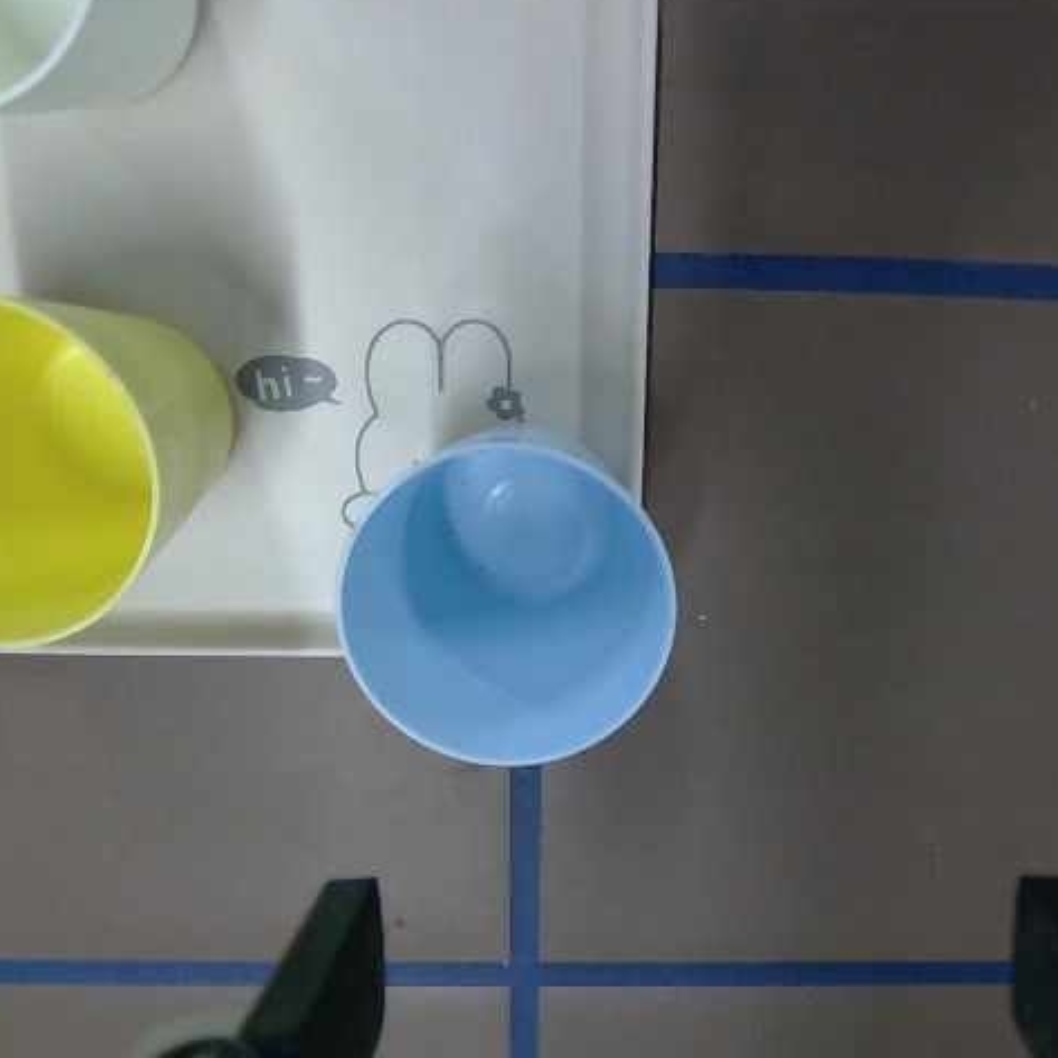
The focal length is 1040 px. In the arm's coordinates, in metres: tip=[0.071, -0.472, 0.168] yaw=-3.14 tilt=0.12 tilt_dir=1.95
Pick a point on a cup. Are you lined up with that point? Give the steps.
Cup: at (504, 578)
Where the gripper would land: (666, 692)
Error right in the picture ≈ -0.043 m
Error up in the picture ≈ 0.006 m
Picture right, in the arm's axes = (cos(yaw), sin(yaw)) = (cos(-3.14), sin(-3.14)) = (-1.000, -0.002)
Picture up, in the arm's axes = (-sin(yaw), cos(yaw)) = (0.002, -1.000)
Move = error right × picture right + error up × picture up = -0.043 × (-1.000, -0.002) + 0.006 × (0.002, -1.000) = (0.043, -0.006) m
Target = tip + move = (0.071, -0.472) + (0.043, -0.006) = (0.114, -0.478) m
Distance to move = √(0.043² + (-0.006)²) = 0.043 m
Lined up (within 0.02 m)? 0.043 ≥ 0.02, so no
